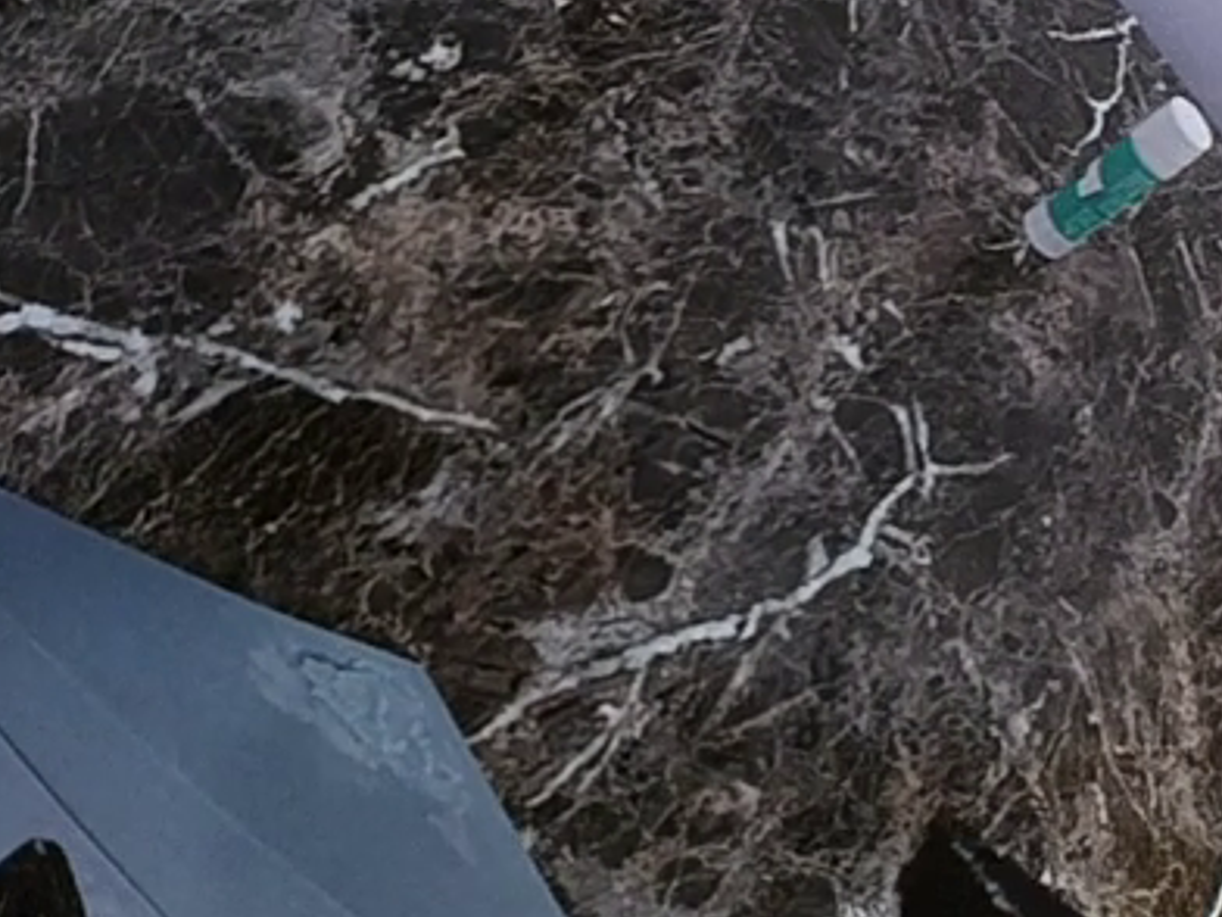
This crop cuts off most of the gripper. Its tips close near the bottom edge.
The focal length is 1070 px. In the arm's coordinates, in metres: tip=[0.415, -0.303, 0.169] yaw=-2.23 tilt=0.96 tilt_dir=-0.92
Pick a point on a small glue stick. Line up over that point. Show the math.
Small glue stick: at (1173, 135)
Spot straight below the gripper: (268, 879)
Error right in the image ≈ 0.292 m
Error up in the image ≈ 0.224 m
Image right, in the arm's axes = (cos(yaw), sin(yaw)) = (cos(-2.23), sin(-2.23)) = (-0.612, -0.790)
Image up, in the arm's axes = (-sin(yaw), cos(yaw)) = (0.790, -0.612)
Move = error right × image right + error up × image up = 0.292 × (-0.612, -0.790) + 0.224 × (0.790, -0.612) = (-0.002, -0.368) m
New position = tip + move = (0.415, -0.303) + (-0.002, -0.368) = (0.413, -0.671) m
Length of the move = √((-0.002)² + (-0.368)²) = 0.368 m
Already lined up (within 0.02 m)? 0.368 ≥ 0.02, so no
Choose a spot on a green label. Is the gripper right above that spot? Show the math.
Green label: at (1117, 182)
Spot straight below the gripper: (268, 879)
Error right in the image ≈ 0.292 m
Error up in the image ≈ 0.224 m
Image right, in the arm's axes = (cos(yaw), sin(yaw)) = (cos(-2.23), sin(-2.23)) = (-0.612, -0.790)
Image up, in the arm's axes = (-sin(yaw), cos(yaw)) = (0.790, -0.612)
Move = error right × image right + error up × image up = 0.292 × (-0.612, -0.790) + 0.224 × (0.790, -0.612) = (-0.002, -0.368) m
New position = tip + move = (0.415, -0.303) + (-0.002, -0.368) = (0.413, -0.671) m
Length of the move = √((-0.002)² + (-0.368)²) = 0.368 m
Lined up (within 0.02 m)? 0.368 ≥ 0.02, so no
